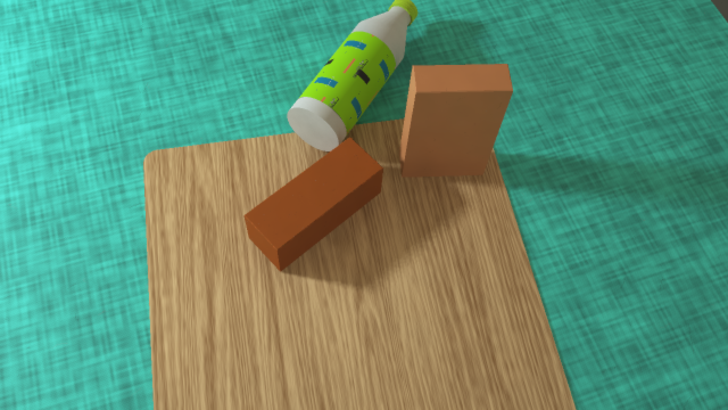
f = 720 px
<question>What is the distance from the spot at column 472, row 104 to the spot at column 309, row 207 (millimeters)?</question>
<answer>171 mm</answer>
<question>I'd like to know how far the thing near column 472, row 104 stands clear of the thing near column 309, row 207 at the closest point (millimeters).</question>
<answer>28 mm</answer>
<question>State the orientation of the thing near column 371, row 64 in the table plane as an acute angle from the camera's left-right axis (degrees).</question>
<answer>60 degrees</answer>
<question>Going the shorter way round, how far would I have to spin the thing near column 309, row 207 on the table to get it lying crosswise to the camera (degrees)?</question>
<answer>43 degrees</answer>
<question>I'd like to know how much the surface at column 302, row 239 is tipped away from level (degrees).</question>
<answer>89 degrees</answer>
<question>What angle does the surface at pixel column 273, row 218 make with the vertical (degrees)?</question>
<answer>90 degrees</answer>
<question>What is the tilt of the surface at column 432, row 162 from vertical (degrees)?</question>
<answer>0 degrees</answer>
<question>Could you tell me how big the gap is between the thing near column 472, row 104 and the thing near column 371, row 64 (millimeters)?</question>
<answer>48 mm</answer>
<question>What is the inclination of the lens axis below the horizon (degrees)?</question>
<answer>61 degrees</answer>
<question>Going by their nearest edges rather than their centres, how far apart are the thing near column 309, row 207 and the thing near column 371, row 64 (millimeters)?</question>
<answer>9 mm</answer>
